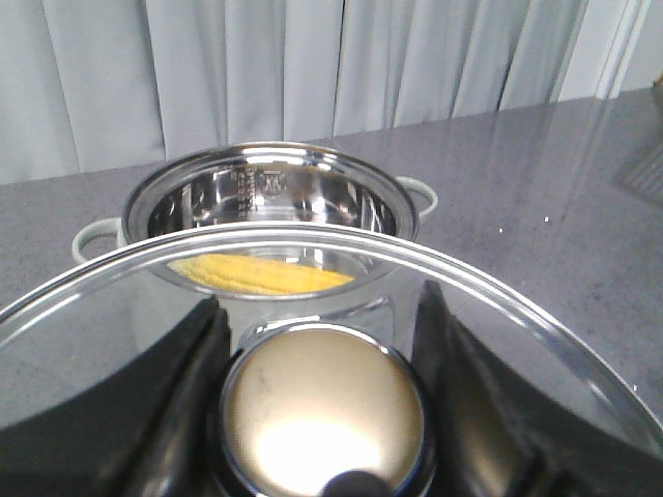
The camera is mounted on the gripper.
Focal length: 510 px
For this image, determine the depth of the point at column 493, row 413. Round it.
8 centimeters.
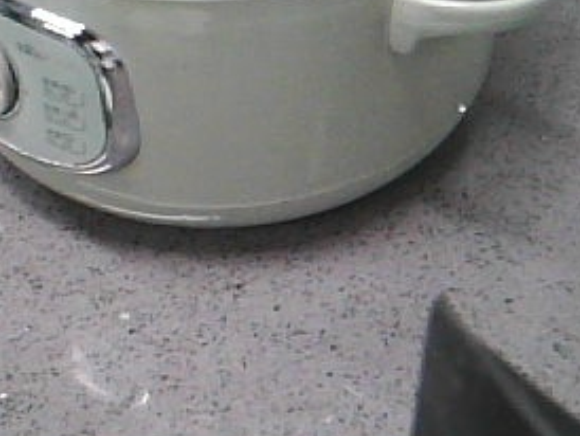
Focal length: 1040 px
For this image, determine the depth of the point at column 70, row 299. Round it.
41 centimeters.
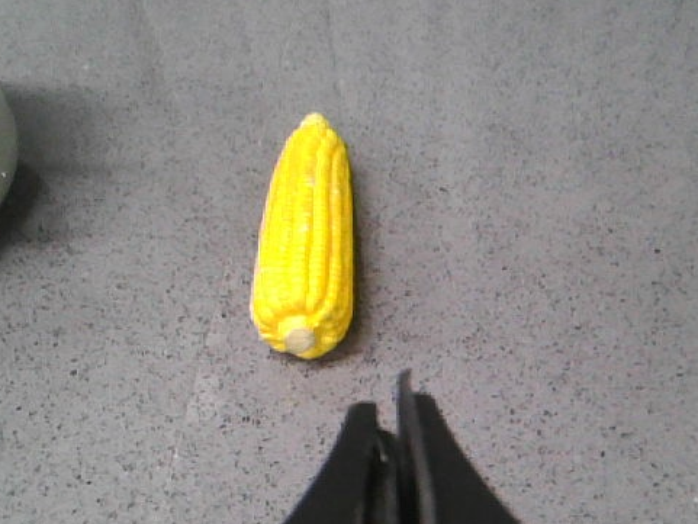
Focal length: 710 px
For this image, determine the depth of the corn at column 304, row 240. Round it.
35 centimeters.
